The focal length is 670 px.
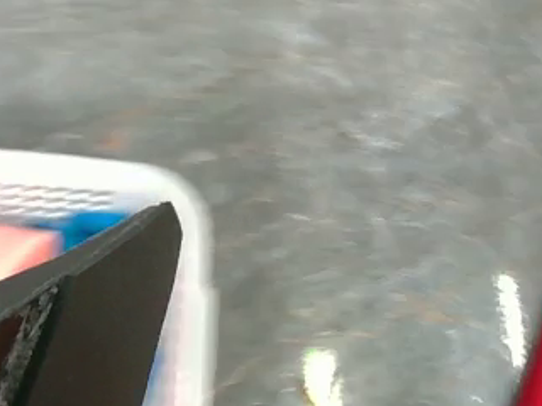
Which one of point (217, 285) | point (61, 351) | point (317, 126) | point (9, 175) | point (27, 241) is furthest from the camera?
point (317, 126)

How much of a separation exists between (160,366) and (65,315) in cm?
27.1

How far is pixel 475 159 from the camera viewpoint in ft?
1.688

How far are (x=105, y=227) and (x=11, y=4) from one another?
0.586 feet

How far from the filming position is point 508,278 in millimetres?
507

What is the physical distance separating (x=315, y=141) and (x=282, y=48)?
2.91 inches

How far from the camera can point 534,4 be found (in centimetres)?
55.0

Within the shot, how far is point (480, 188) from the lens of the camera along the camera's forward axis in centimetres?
51.2

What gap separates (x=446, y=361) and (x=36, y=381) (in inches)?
17.00

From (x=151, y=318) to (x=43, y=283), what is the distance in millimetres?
38

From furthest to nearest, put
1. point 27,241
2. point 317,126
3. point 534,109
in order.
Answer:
1. point 534,109
2. point 317,126
3. point 27,241

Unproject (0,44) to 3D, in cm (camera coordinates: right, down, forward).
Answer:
(-17.1, -10.2, 44.5)

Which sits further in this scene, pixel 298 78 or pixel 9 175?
pixel 298 78

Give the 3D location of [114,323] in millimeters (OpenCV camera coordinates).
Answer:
(-26, 20, 120)

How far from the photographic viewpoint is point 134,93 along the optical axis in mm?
460

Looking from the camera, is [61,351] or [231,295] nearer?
[61,351]

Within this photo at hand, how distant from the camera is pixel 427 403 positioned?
0.478m

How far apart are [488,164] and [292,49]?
0.596 feet

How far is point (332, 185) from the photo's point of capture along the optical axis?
48.4cm

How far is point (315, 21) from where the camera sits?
0.498 m

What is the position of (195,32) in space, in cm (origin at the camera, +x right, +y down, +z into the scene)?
(-5.3, -12.1, 47.6)

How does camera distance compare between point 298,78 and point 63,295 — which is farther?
point 298,78

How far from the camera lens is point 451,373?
0.485 meters
